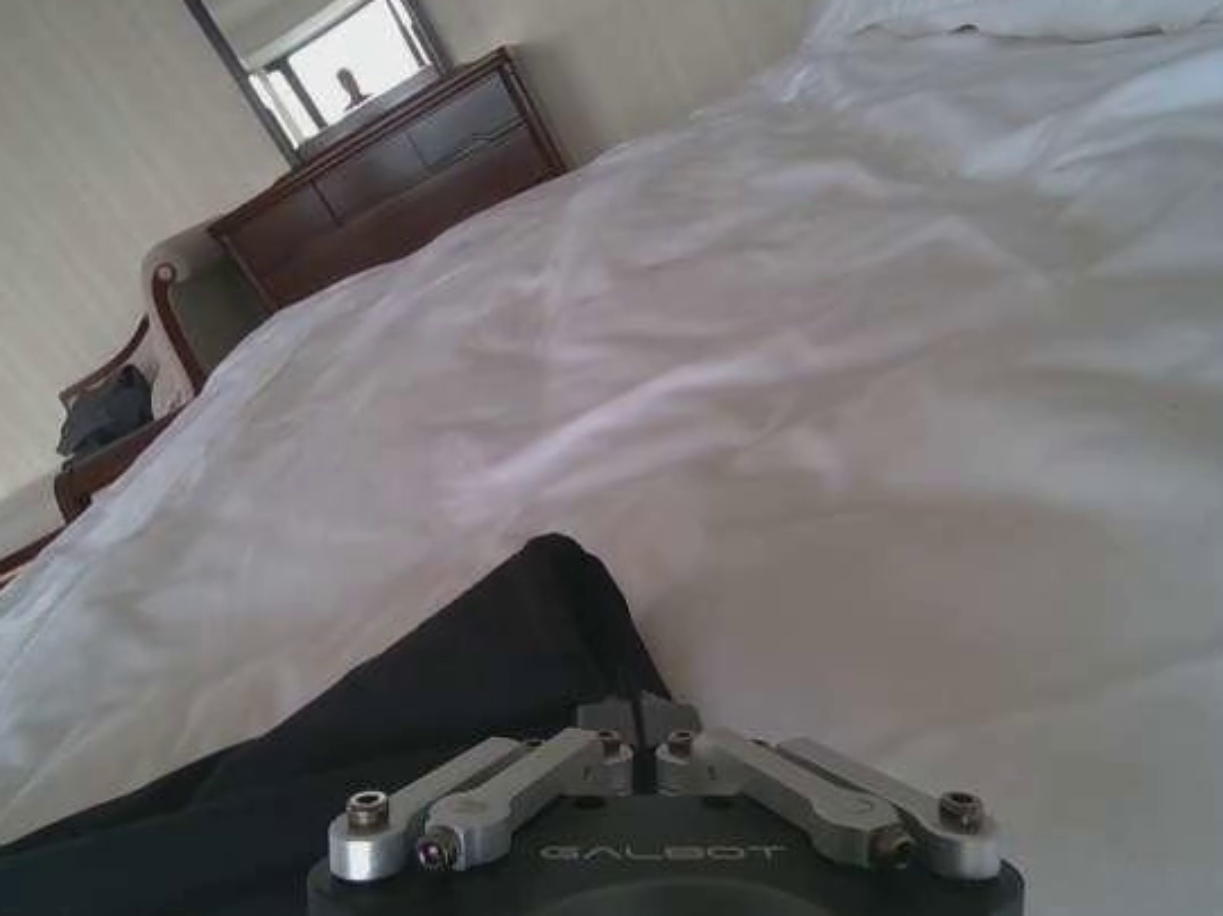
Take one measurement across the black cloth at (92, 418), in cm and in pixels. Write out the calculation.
Real span ≈ 38.2 cm
Edge pixels: (58, 437), (150, 387)
Span in pixels = √((150 - 58)² + (437 - 387)²) = 105 px
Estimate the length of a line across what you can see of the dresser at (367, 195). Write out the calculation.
Real span ≈ 112.8 cm
Edge pixels: (238, 263), (534, 108)
Span in pixels = √((534 - 238)² + (263 - 108)²) = 334 px
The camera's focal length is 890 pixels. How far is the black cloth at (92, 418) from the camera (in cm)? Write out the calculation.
Distance = focal length × real span / span in pixels = 890 × 38.2 / 105 = 323.8 cm
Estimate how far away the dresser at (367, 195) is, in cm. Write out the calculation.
Distance = focal length × real span / span in pixels = 890 × 112.8 / 334 = 300.6 cm
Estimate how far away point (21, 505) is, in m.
3.360
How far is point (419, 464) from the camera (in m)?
0.558
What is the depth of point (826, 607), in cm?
25.1
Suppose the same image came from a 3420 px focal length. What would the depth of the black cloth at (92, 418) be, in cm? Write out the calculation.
Distance = focal length × real span / span in pixels = 3420 × 38.2 / 105 = 1244.2 cm
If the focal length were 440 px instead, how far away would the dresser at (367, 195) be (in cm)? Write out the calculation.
Distance = focal length × real span / span in pixels = 440 × 112.8 / 334 = 148.6 cm
